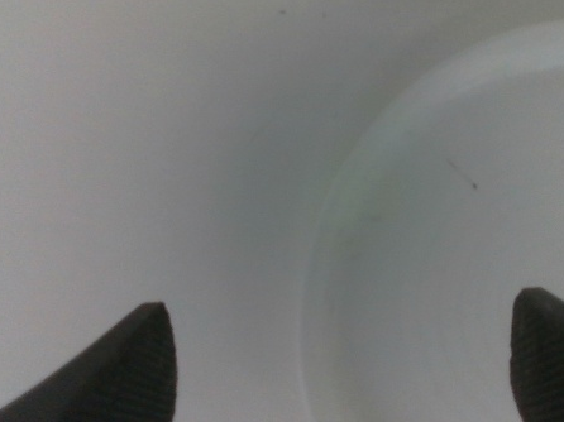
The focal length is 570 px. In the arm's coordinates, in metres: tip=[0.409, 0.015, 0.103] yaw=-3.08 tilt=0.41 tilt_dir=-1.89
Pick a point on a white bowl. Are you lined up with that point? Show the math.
White bowl: pixel (558, 195)
Where the gripper would land: (308, 292)
Offset right in the image ≈ 0.087 m
Offset up in the image ≈ 0.030 m
Image right, in the arm's axes = (cos(yaw), sin(yaw)) = (cos(-3.08), sin(-3.08)) = (-0.998, -0.062)
Image up, in the arm's axes = (-sin(yaw), cos(yaw)) = (0.062, -0.998)
Move = offset right · image right + offset up · image up = 0.087 · (-0.998, -0.062) + 0.030 · (0.062, -0.998) = (-0.085, -0.035) m
Target = tip + move = (0.409, 0.015) + (-0.085, -0.035) = (0.324, -0.020) m
Distance to move = √((-0.085)² + (-0.035)²) = 0.092 m
Lined up (within 0.02 m)? 0.092 ≥ 0.02, so no
